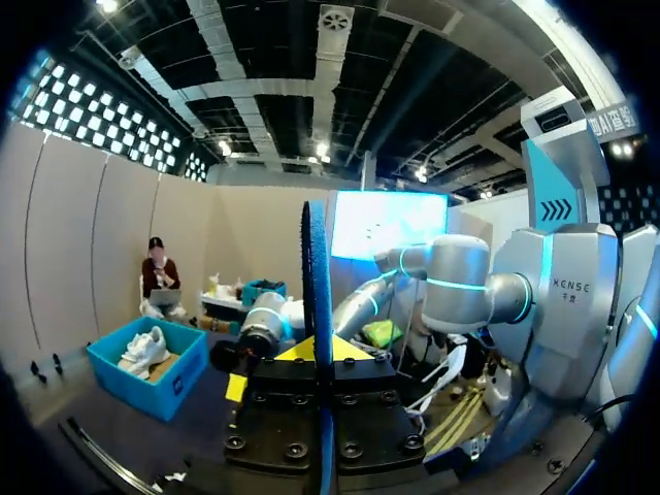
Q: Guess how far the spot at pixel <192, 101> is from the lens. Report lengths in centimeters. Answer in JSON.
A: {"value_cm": 403.7}
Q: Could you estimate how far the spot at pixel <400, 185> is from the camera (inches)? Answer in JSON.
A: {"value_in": 303.5}
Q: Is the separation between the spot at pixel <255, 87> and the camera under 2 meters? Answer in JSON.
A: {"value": false}
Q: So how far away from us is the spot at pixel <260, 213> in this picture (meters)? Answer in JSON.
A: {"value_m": 2.402}
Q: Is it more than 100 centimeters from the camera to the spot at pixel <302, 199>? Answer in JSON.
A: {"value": true}
